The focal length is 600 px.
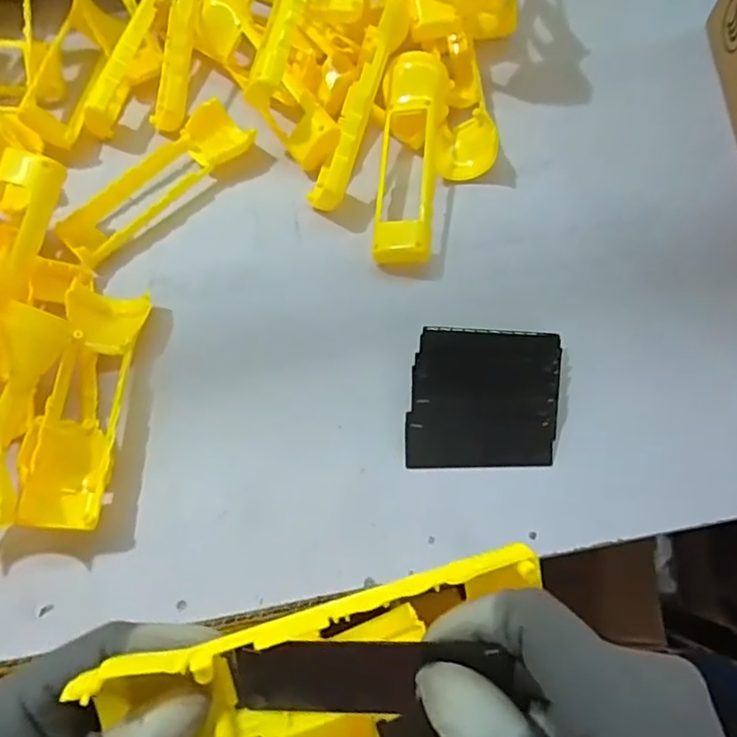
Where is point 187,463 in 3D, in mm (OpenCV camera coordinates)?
(-118, 62, 388)

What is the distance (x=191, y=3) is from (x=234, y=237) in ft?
0.620

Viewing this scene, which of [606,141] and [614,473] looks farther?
[606,141]

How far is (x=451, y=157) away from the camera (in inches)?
18.75

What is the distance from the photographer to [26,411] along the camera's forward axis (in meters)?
0.367

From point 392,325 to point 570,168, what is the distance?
0.680 ft

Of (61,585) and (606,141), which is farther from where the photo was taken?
(606,141)

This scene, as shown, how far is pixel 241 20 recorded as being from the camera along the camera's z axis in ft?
1.543

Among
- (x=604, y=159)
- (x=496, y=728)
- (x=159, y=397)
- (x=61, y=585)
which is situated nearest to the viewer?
(x=496, y=728)

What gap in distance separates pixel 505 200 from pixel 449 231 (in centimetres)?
5.4

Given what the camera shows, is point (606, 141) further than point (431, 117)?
Yes

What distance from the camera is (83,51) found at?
1.714 ft

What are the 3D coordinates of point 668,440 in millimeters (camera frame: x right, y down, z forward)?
(193, 47, 386)

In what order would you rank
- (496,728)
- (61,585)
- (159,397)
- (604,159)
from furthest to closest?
(604,159) > (159,397) > (61,585) > (496,728)

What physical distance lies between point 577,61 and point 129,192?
15.51 inches

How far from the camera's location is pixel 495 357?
38.0 centimetres

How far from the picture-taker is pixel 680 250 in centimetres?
44.1

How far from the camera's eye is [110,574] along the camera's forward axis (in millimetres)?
362

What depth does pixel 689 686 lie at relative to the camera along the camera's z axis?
0.192 m

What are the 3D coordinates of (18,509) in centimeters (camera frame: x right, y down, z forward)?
(-19.3, 7.8, 33.0)

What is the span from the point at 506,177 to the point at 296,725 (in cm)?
40.3

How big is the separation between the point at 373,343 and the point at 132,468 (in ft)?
0.581

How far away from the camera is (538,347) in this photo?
1.262 feet
